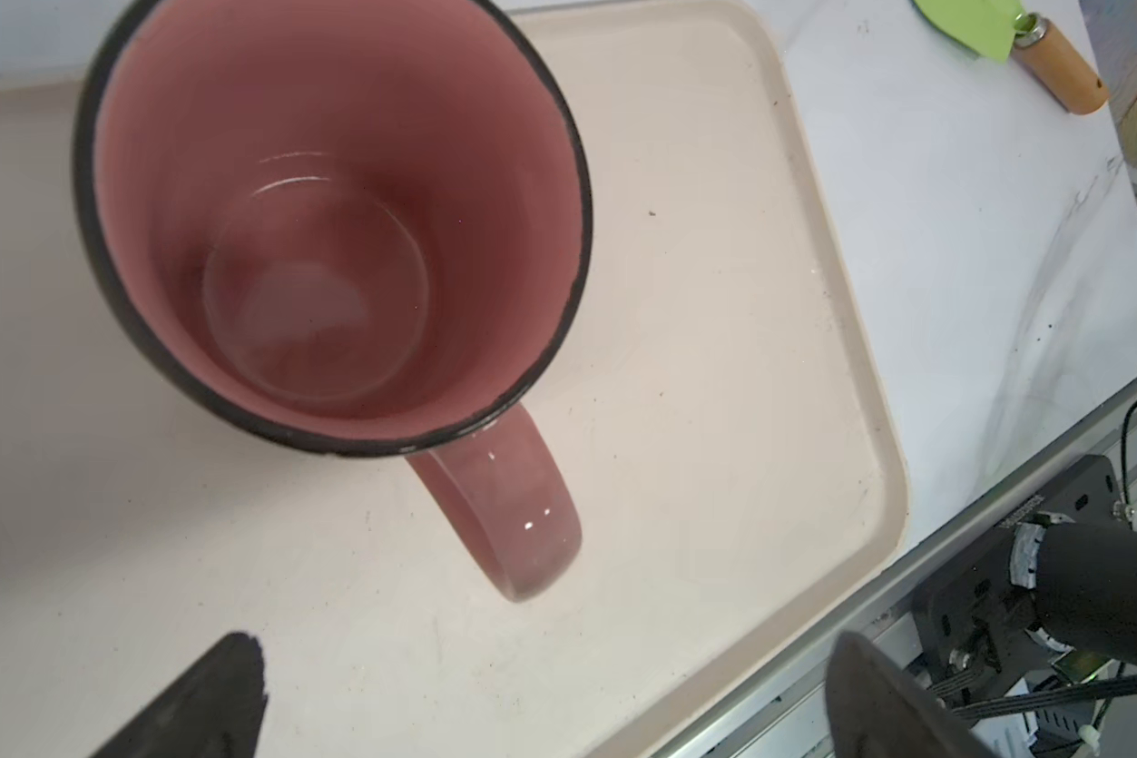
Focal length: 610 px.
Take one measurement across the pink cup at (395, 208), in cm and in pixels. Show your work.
Physical size ~ 8.5 cm
Edge pixels: (255, 433), (511, 24)
Size in the image = sqrt((511 - 255)**2 + (433 - 24)**2) = 483 px
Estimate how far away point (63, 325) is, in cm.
18.2
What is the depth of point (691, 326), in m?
0.28
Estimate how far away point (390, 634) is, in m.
0.21
